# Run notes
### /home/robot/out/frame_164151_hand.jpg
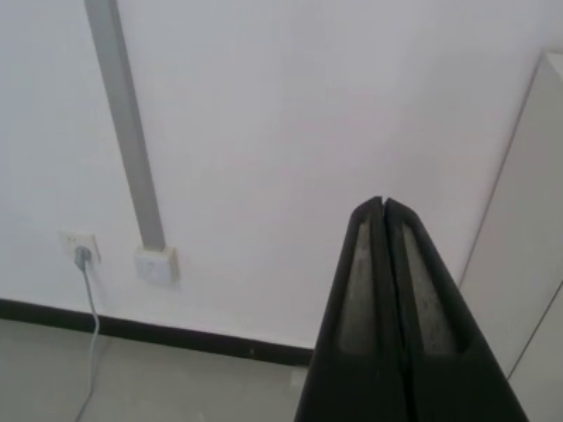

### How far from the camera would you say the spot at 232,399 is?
Approximately 109.8 cm.

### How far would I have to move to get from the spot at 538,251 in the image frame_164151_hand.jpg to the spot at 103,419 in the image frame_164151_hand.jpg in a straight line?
Approximately 99.5 cm.

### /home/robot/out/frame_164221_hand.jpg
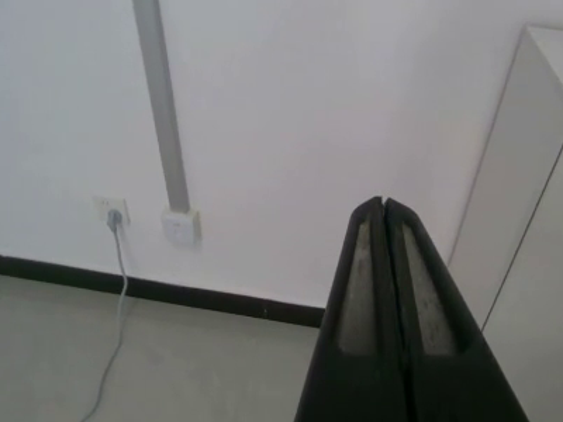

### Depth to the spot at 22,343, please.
Approximately 125.0 cm.

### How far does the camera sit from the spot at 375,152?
Approximately 90.9 cm.

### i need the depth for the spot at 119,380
Approximately 116.2 cm.

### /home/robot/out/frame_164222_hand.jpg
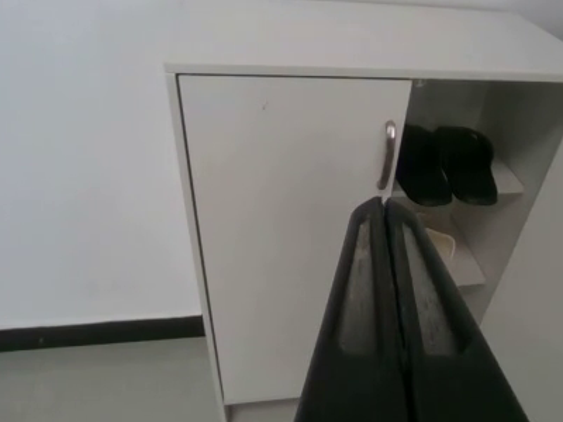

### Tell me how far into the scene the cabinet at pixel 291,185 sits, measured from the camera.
Approximately 61.2 cm.

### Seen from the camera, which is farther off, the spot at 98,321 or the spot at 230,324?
The spot at 98,321.

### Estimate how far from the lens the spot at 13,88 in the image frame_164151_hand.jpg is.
Approximately 85.7 cm.

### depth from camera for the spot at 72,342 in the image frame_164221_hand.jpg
Approximately 124.7 cm.

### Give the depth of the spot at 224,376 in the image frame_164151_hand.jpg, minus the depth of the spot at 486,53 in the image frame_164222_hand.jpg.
56.9 cm.

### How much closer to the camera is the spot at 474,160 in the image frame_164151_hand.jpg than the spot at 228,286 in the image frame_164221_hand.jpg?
50.7 cm.

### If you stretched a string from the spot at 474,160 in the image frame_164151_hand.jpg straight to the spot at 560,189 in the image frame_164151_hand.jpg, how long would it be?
Approximately 25.9 cm.

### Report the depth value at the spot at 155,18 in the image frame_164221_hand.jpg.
Approximately 85.0 cm.

